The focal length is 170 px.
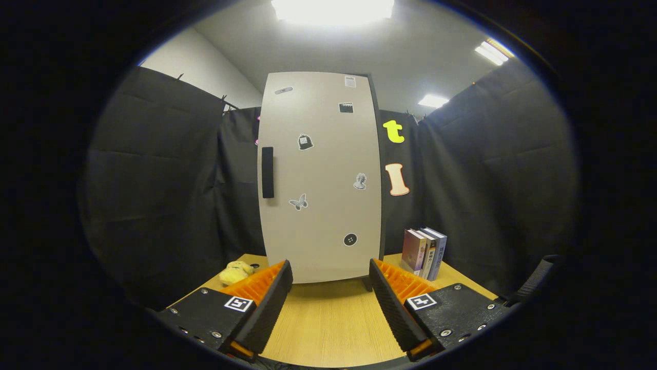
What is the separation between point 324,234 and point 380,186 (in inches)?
8.76

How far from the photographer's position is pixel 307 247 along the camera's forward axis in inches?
16.37

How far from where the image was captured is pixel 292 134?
0.42 m

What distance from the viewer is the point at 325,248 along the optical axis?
1.400 feet

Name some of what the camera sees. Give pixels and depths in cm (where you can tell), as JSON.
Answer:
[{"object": "small yellow soft toy", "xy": [234, 273]}, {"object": "counter", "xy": [328, 324]}, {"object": "cabinet", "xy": [321, 177], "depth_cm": 43.4}]

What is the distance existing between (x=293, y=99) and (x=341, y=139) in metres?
0.20

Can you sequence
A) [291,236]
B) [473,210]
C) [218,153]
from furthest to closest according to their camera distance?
[218,153] > [473,210] > [291,236]

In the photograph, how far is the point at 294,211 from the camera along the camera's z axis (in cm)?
41.4

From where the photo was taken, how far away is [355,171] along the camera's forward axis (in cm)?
45.9

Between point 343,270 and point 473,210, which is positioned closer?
point 343,270

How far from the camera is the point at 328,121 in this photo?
442mm

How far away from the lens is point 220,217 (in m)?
1.04

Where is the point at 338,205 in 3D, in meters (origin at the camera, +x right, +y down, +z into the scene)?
(0.015, 0.041, 0.443)

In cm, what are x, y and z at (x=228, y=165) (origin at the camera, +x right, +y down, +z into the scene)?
(-76.5, -21.9, 105.4)

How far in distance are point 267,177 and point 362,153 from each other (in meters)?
0.27

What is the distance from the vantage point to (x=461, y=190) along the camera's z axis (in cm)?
81.8

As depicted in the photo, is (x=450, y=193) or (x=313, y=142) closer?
(x=313, y=142)

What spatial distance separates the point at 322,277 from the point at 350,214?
0.737ft
